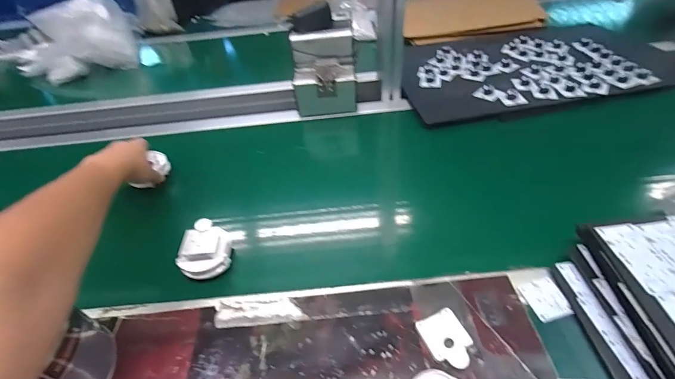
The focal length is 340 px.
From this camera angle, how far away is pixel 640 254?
0.366 meters

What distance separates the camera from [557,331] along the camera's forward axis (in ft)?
1.192

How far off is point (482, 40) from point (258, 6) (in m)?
0.928

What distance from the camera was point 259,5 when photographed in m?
1.388

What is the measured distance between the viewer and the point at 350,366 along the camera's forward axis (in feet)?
1.173

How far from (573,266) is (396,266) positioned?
630 millimetres

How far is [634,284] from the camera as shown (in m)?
0.344

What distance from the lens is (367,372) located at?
351 mm

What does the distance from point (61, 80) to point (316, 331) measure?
1.069 meters

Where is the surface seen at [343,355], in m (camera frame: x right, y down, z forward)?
(0.006, 0.180, 0.366)

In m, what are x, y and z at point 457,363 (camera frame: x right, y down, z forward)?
(0.122, 0.177, 0.344)

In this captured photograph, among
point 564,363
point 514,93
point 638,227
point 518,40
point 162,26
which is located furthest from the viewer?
point 162,26

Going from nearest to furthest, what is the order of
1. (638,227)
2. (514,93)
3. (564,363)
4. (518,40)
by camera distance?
(564,363) → (638,227) → (514,93) → (518,40)

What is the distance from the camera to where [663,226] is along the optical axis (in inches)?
15.41

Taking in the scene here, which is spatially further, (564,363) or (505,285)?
(505,285)

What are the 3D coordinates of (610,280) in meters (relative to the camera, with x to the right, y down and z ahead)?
(0.300, 0.101, 0.372)

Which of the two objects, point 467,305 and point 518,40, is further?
point 518,40

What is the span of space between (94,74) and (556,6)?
1.494 m

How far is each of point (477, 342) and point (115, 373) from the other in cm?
39.7

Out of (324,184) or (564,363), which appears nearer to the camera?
(564,363)

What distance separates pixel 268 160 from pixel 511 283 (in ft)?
2.259

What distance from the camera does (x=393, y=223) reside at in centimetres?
102.6

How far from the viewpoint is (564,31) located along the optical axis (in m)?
0.871
